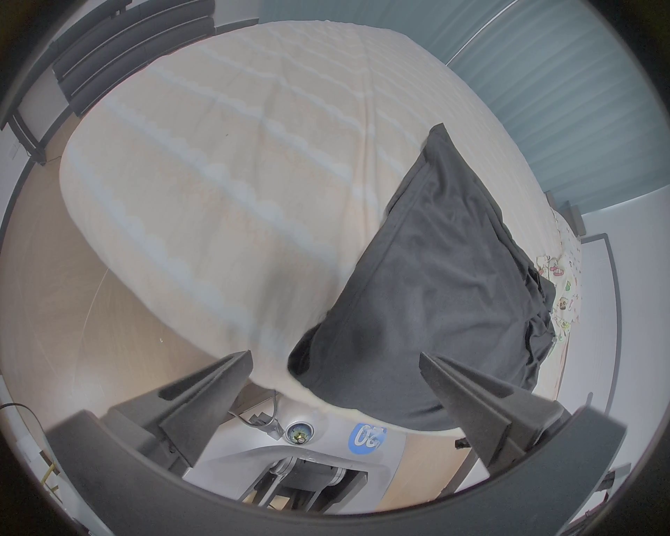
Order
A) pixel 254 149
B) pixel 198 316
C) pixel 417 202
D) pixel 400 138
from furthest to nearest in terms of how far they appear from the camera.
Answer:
pixel 400 138
pixel 417 202
pixel 254 149
pixel 198 316

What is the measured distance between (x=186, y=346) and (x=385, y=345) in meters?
0.16

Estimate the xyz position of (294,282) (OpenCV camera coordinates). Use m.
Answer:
(-0.029, 0.011, 0.131)

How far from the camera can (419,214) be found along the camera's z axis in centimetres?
17.4

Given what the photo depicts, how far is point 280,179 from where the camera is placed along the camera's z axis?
0.14 m

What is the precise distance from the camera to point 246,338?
0.12 meters

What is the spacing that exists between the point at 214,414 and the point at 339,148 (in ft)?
0.72

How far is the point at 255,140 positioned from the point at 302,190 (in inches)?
2.65

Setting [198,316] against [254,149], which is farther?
[254,149]

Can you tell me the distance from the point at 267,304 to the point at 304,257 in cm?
4.4

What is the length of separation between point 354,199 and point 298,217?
0.06 m

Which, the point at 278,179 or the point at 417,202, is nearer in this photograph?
the point at 278,179

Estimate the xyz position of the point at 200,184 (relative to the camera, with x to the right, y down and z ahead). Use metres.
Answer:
(-0.105, -0.066, 0.115)

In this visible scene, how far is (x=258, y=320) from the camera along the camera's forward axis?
11.9cm

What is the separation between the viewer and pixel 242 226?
123 millimetres

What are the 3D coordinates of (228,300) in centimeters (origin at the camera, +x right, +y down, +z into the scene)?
(-7.3, 2.3, 11.4)

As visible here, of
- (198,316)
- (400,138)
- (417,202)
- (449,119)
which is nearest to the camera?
(198,316)

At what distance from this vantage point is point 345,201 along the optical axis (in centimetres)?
15.4

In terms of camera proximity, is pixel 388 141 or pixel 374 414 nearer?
pixel 374 414

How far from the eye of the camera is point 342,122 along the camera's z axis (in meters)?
0.17

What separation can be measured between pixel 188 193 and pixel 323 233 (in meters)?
0.11

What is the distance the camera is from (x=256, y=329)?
119 millimetres

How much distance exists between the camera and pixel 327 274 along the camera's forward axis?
0.14 meters
